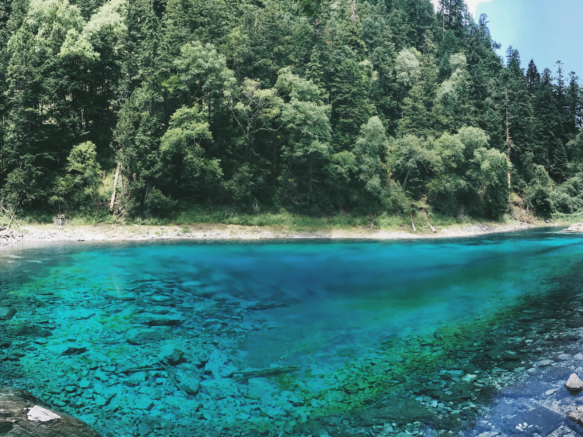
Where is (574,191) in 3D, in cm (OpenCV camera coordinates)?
(4475, -425, 6471)

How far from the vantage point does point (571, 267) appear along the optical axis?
940 inches

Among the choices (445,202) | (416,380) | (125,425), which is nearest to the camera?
(125,425)

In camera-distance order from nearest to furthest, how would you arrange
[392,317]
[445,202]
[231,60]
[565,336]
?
[565,336] → [392,317] → [231,60] → [445,202]

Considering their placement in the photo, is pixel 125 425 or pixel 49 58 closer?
pixel 125 425

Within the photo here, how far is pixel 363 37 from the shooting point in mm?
67176

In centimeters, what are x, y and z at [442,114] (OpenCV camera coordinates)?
(2259, -1573, 6003)

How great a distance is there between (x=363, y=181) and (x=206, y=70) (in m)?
22.6

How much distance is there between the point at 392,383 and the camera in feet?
29.0

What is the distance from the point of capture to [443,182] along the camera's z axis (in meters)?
50.7

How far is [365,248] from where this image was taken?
111 feet

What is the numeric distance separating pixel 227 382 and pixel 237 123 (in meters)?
36.5

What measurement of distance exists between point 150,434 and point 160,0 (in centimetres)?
6141

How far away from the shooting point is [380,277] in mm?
21613

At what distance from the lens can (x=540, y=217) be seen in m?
63.7

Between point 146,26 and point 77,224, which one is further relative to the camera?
point 146,26

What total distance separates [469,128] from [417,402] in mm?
52726

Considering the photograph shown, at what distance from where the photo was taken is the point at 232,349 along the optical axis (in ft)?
34.5

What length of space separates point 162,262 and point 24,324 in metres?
11.9

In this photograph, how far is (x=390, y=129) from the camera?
59933mm

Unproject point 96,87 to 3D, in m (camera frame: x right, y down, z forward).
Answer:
(-22.52, -15.15, 43.25)

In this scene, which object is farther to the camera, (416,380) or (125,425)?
(416,380)

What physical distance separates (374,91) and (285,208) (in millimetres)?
26036
